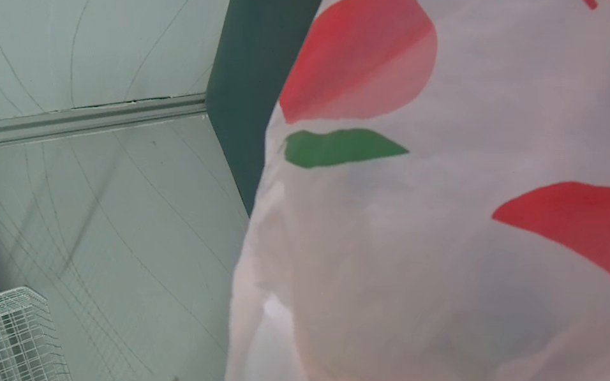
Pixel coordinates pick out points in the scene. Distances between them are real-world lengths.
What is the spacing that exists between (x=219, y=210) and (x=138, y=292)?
0.193 meters

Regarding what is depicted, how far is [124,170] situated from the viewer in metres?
0.873

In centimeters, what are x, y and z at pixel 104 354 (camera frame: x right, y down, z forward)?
(-30.7, 24.8, 76.3)

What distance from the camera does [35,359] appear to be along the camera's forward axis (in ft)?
2.371

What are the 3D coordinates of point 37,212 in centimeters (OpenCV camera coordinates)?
(-41.6, 3.8, 81.3)

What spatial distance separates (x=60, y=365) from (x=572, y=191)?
2.564ft

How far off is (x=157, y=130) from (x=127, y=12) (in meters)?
0.266

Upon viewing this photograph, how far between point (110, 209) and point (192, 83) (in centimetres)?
26.0

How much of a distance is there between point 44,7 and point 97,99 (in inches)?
9.05

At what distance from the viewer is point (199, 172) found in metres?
0.913

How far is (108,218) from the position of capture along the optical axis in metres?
0.836

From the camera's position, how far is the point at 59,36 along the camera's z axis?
2.235 feet

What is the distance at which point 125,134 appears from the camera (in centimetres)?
89.6

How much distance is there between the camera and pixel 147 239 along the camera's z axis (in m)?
0.840

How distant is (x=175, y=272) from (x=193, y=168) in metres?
0.195

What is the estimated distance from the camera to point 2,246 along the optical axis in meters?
0.785

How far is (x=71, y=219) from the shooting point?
82.1cm

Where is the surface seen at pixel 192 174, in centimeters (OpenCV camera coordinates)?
(-20.4, -2.5, 90.7)
